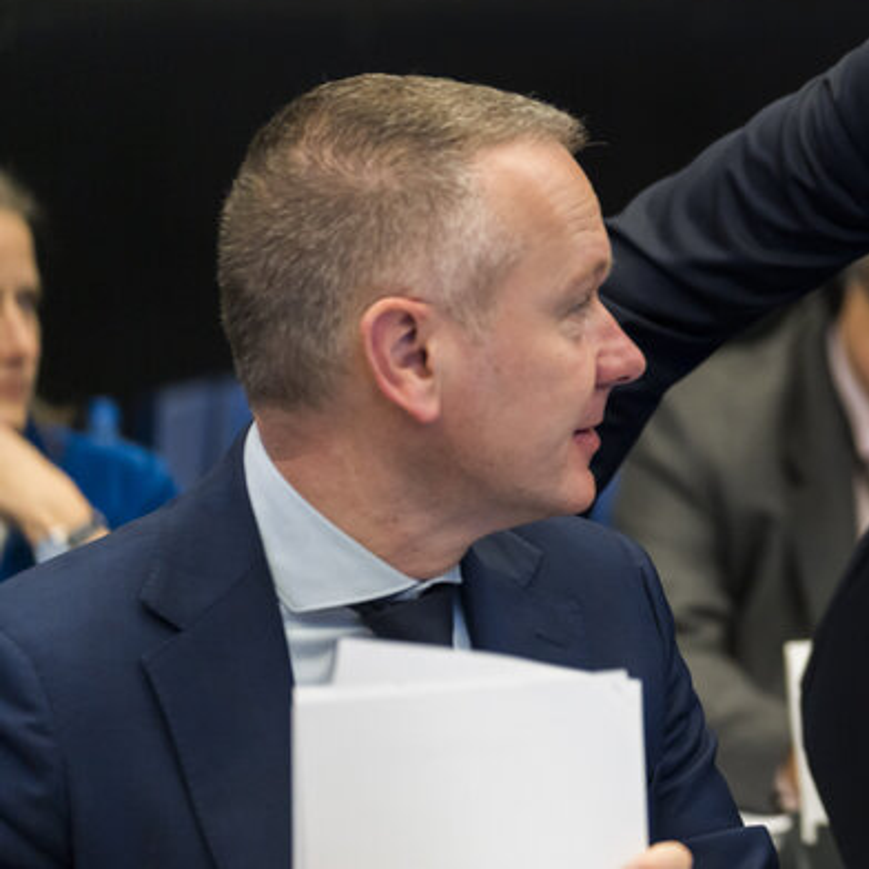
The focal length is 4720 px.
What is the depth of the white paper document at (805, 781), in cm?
571.7
